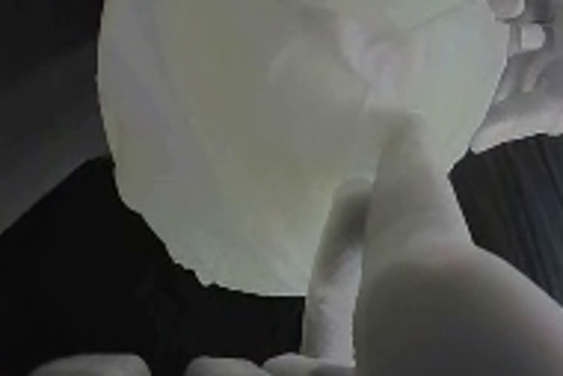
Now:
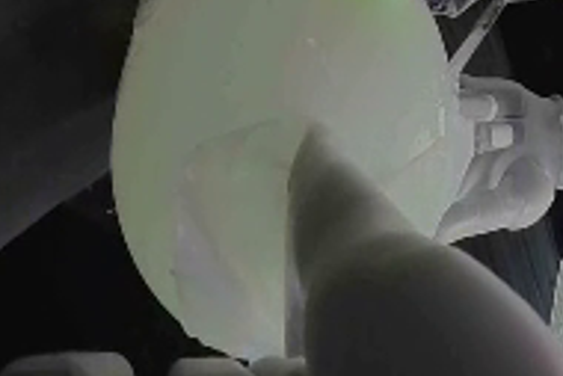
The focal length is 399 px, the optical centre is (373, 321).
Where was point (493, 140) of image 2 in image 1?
[523, 41]
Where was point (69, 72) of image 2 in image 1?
out of view
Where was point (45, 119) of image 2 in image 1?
[65, 34]
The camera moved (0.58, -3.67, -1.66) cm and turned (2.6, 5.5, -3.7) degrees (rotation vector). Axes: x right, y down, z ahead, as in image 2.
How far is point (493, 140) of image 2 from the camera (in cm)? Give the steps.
Same point in image 1: (523, 41)
Lens distortion: too large to triangulate
Estimated depth ≈ 29.1 cm
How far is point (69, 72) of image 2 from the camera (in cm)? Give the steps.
Same point in image 1: out of view, so can't triangulate
Estimated depth ≈ 13.4 cm
